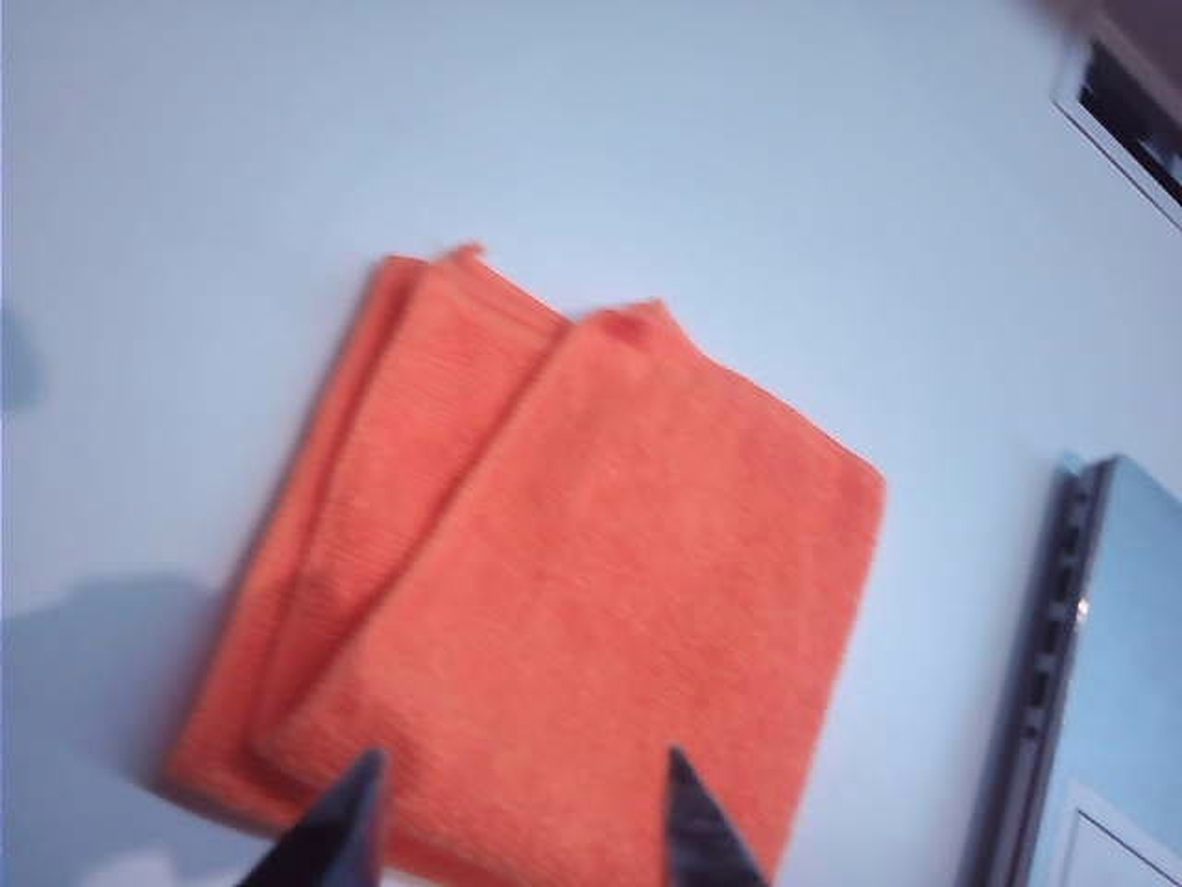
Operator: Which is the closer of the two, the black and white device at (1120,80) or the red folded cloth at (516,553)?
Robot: the red folded cloth
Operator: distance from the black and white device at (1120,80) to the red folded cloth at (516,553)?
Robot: 17.7 inches
